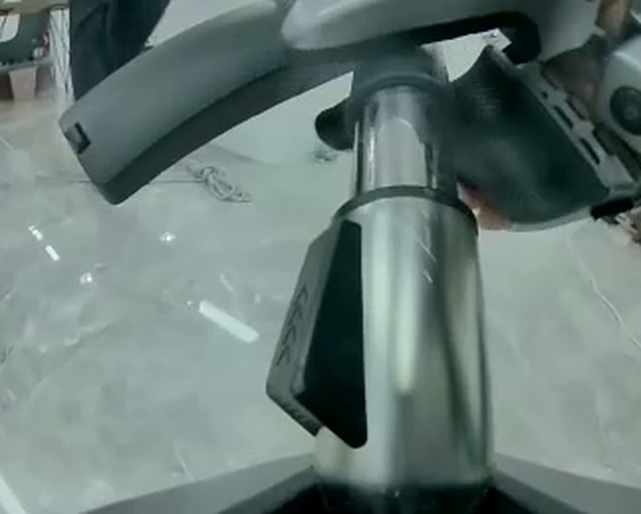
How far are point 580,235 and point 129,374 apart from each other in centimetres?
200.4

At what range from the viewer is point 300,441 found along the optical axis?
32.6 centimetres

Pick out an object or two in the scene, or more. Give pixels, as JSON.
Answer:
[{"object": "grey nozzle", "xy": [304, 32]}, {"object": "black clip", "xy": [332, 336]}, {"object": "chrome vacuum wand", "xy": [407, 300]}]

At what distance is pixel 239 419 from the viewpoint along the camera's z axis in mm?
343

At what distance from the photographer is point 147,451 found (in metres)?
0.294

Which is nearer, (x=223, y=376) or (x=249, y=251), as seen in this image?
(x=223, y=376)

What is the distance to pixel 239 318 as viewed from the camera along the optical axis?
48.6 cm

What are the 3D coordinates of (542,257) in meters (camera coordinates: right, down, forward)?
(0.811, -0.025, 0.913)

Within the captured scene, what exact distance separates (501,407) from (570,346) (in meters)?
0.333

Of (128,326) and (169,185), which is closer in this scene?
(128,326)

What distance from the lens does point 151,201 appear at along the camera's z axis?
77.3 centimetres

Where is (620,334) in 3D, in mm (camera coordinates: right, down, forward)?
(880, 205, 585)

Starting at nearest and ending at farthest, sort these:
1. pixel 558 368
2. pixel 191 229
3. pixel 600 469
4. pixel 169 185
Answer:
pixel 600 469
pixel 558 368
pixel 191 229
pixel 169 185

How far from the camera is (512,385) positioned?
417 mm

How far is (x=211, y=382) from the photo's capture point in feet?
1.260

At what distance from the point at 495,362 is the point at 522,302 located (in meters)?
0.278

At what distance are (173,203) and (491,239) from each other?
98.3 cm

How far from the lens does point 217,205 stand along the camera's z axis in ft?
2.617
